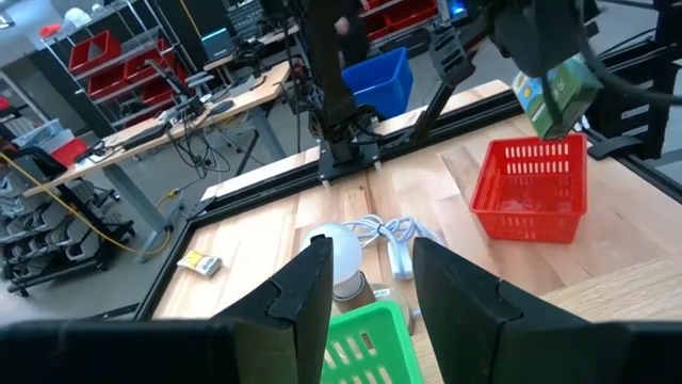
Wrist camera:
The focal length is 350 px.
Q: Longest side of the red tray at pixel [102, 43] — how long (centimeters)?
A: 65 cm.
